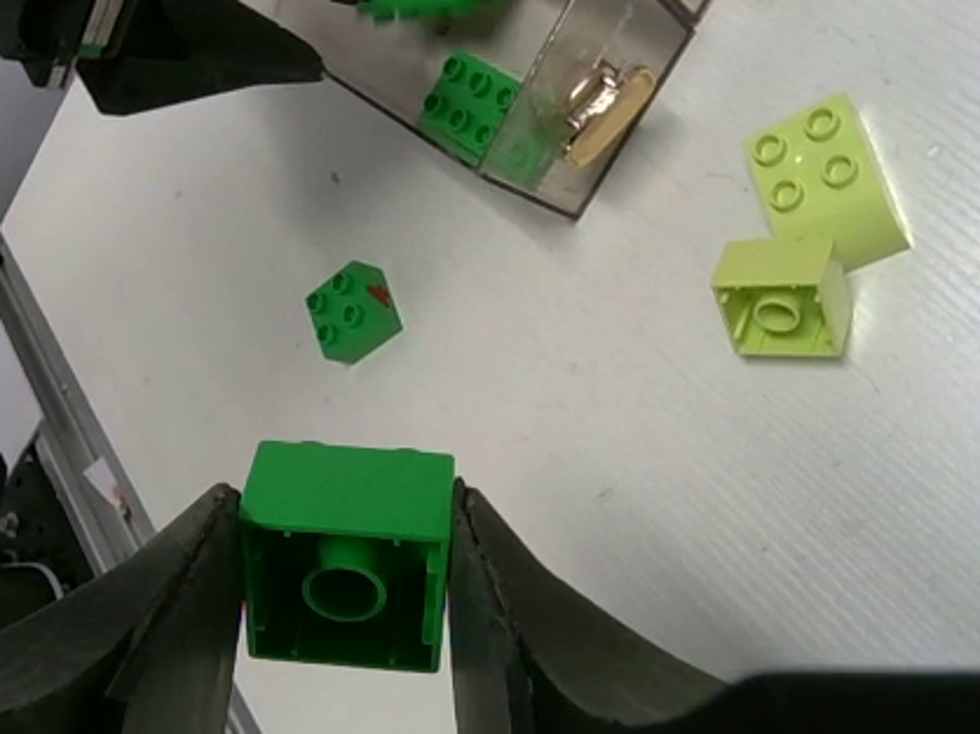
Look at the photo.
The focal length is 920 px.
Judging by the image, which way, down or up, should the small green brick located at (817, 170) go to reach the small green lego located at (343, 521)? -> Down.
What is the depth of the small green lego located at (343, 521) relative to the small green brick located at (817, 170), as seen from the camera: closer or farther? -> Closer.
Reply with right or left: which side of the small green brick located at (817, 170) is the small green lego located at (343, 521) on in the image? -> Left.
